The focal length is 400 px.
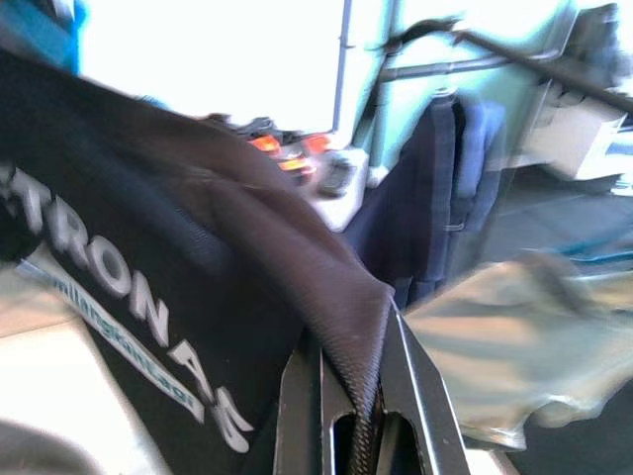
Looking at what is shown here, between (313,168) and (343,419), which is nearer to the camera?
(343,419)

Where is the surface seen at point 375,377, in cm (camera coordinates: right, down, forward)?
(1.1, 2.7, 7.0)

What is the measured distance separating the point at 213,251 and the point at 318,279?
48 mm

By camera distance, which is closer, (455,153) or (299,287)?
(299,287)

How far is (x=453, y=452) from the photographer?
0.060 m

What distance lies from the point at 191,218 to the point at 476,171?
0.435m

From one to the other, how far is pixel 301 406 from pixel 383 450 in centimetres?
1.5

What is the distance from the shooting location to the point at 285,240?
0.104 metres

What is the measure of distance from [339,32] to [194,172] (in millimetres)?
1259

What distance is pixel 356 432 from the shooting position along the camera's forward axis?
0.216 feet

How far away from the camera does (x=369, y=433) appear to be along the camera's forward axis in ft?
0.217

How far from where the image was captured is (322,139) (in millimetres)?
1228

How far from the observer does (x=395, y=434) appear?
0.065m

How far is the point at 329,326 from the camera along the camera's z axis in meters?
0.078

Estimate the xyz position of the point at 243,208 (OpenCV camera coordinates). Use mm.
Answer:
(-21, -6, 119)

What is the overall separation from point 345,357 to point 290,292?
2.3cm

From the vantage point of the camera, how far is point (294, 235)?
106 millimetres

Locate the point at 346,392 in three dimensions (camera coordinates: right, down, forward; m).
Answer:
(0.006, 0.029, 0.069)

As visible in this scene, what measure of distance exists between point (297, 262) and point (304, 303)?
13mm

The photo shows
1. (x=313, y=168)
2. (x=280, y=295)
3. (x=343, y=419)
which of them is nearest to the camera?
(x=343, y=419)

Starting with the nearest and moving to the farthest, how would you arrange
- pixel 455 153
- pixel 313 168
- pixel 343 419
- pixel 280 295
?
1. pixel 343 419
2. pixel 280 295
3. pixel 455 153
4. pixel 313 168

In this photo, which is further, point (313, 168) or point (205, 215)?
point (313, 168)

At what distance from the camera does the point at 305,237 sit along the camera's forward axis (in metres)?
0.105
